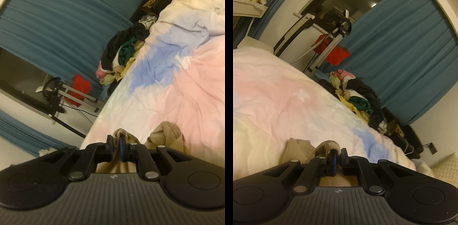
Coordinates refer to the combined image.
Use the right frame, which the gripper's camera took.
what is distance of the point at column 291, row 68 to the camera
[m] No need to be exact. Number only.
0.53

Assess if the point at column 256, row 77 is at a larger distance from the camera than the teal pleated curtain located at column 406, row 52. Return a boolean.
False

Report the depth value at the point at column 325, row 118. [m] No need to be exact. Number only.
0.52

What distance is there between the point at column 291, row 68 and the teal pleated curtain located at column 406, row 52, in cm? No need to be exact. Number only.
154

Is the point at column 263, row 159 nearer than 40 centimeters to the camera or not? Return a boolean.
True

